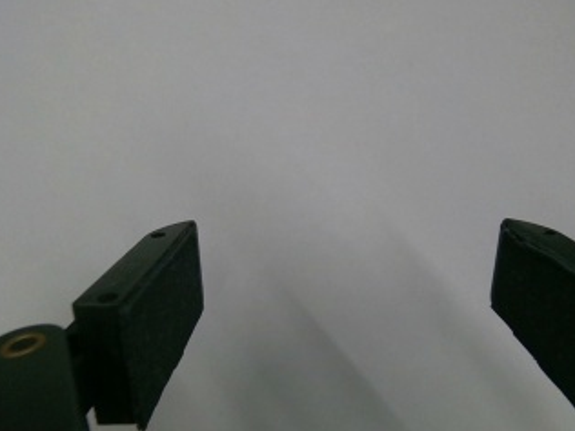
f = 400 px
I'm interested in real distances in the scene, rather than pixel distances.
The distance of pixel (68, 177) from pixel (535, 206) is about 8 inches.
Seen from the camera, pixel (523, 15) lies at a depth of 11 inches.
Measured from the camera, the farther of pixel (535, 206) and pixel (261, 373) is pixel (535, 206).
